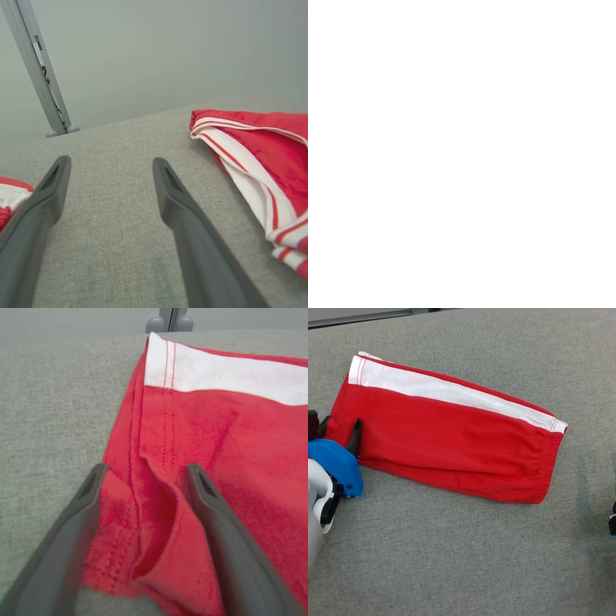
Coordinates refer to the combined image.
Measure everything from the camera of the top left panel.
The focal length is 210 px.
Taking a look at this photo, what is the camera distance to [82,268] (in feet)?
0.471

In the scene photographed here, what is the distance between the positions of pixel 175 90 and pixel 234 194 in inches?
19.14

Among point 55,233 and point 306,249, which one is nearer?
point 306,249

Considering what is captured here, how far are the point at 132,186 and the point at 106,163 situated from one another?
5.5 cm

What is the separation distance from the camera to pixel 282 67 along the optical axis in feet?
2.190

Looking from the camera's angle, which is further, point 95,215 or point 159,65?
point 159,65

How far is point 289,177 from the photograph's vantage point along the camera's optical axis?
188mm

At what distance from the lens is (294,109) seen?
33.9 cm

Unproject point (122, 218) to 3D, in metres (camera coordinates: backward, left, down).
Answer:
(-0.178, 0.027, 0.056)

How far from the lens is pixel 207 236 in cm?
7.0

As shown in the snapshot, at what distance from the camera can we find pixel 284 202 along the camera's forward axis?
0.167m

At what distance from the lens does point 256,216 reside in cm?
16.5

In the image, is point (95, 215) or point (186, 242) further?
point (95, 215)

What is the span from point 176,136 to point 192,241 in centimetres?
22.0

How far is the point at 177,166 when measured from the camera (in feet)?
0.760

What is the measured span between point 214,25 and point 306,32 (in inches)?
10.42

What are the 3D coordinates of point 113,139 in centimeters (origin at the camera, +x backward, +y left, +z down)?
(-29.5, 5.8, -2.1)

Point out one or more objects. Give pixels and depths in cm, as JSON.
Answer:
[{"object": "metal post", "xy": [33, 64], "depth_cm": 49.6}]
